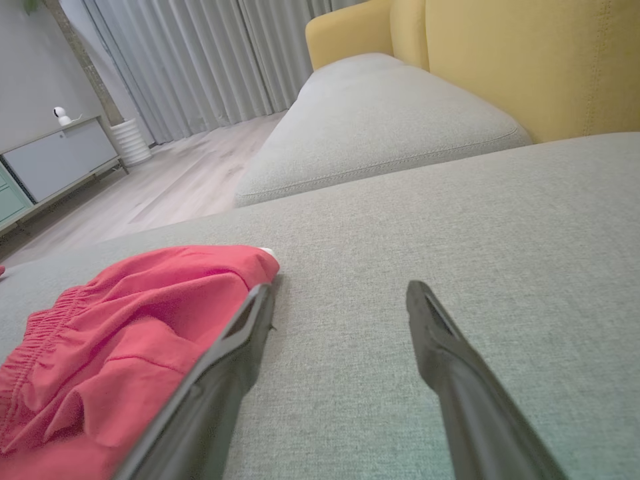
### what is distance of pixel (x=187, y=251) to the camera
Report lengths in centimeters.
23.1cm

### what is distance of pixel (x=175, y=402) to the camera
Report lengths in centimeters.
6.6cm

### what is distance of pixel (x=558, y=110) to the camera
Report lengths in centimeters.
49.8cm

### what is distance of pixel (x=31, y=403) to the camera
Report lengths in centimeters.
16.2cm

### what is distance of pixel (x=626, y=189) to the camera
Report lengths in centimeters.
24.3cm

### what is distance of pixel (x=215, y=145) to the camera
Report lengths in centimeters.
293.6cm

